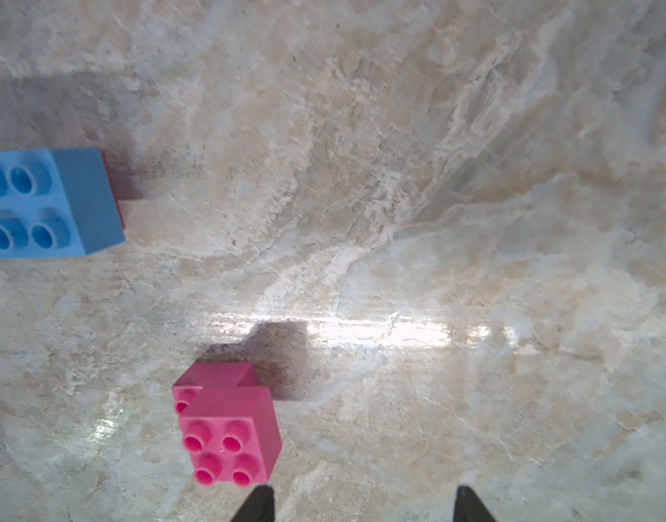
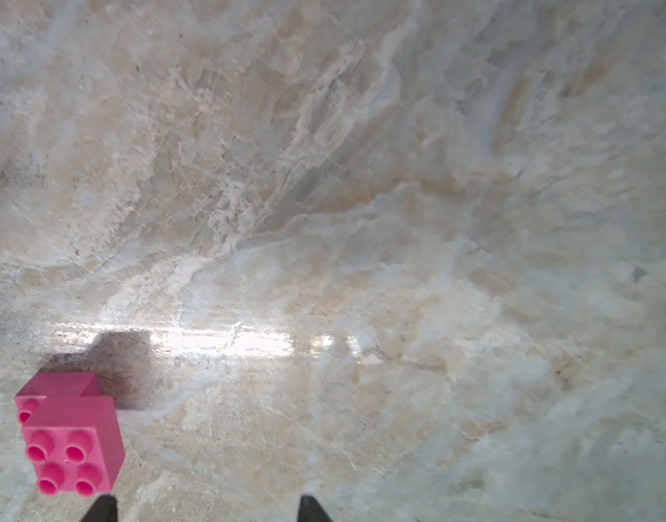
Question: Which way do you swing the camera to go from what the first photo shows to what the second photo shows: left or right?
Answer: right

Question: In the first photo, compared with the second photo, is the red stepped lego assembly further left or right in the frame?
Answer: right

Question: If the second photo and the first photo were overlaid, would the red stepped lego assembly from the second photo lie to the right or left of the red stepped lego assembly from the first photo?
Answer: left

